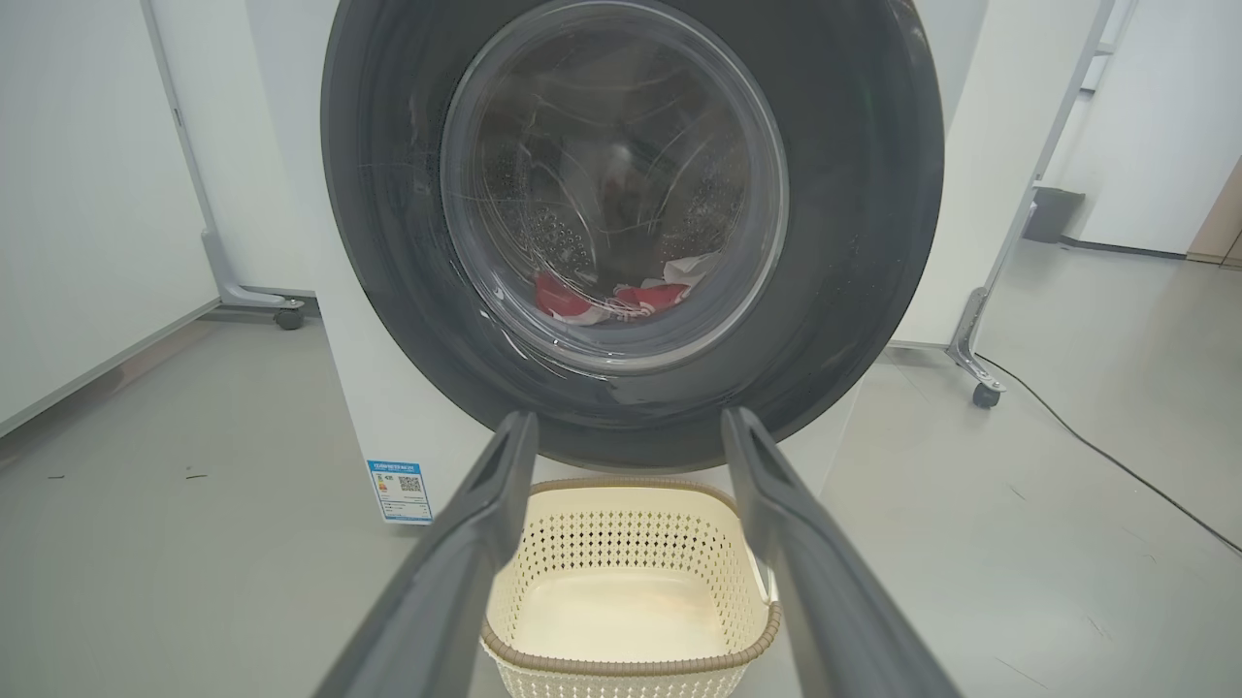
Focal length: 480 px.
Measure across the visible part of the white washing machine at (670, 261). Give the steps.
Real span ≈ 50.1 cm
Edges: (309, 261), (924, 261)
Span in the image = 924 - 309 = 615 px
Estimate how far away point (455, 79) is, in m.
0.36
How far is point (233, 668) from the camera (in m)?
0.40
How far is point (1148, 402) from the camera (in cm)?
110.6
